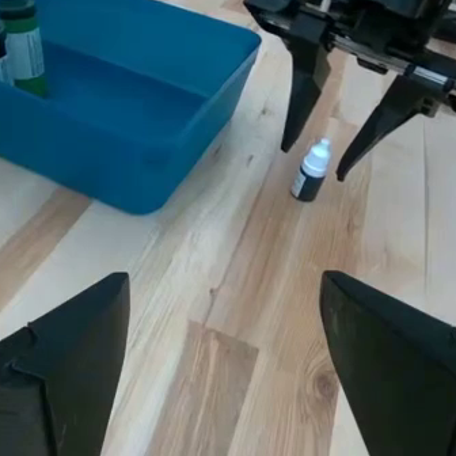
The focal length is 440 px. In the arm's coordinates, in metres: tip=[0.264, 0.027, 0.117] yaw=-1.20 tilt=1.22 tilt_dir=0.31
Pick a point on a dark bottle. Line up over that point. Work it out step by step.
Dark bottle: at (308, 173)
Where the gripper would land: below the image
Offset right in the image ≈ 0.086 m
Offset up in the image ≈ 0.182 m
Image right, in the arm's axes = (cos(yaw), sin(yaw)) = (cos(-1.20), sin(-1.20)) = (0.362, -0.932)
Image up, in the arm's axes = (-sin(yaw), cos(yaw)) = (0.932, 0.362)
Move = offset right * image right + offset up * image up = 0.086 * (0.362, -0.932) + 0.182 * (0.932, 0.362) = (0.201, -0.014) m
New position = tip + move = (0.264, 0.027) + (0.201, -0.014) = (0.465, 0.013) m
Length of the move = sqrt(0.201^2 + (-0.014)^2) = 0.201 m
Already lined up (within 0.02 m)? 0.201 >= 0.02, so no
